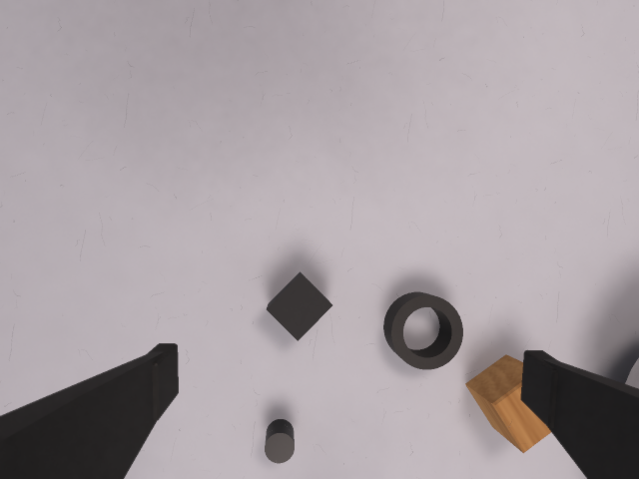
> From this vantage point, how far off is the point at (x=522, y=409)?
(1) 0.457 metres (2) 0.224 metres (3) 0.932 metres
(2)
> What's the distance between the cap at pixel (x=280, y=441) and the point at (x=605, y=97)?
(1) 0.167 metres (2) 0.330 metres (3) 0.042 metres (4) 0.084 metres
(2)
> Say the depth of the block at pixel (x=299, y=305).
(1) 0.222 metres (2) 0.134 metres
(1)
> Could you check which is nearer to the camera, the cap at pixel (x=280, y=441) or the point at (x=501, y=33)?
(1) the point at (x=501, y=33) (2) the cap at pixel (x=280, y=441)
(2)
> How far is the point at (x=605, y=97) from where the picture was taken?
(1) 0.275 metres (2) 0.174 metres
(1)
> What distance is the point at (x=428, y=88) from the camera at?
(1) 0.262 metres (2) 0.119 metres
(1)
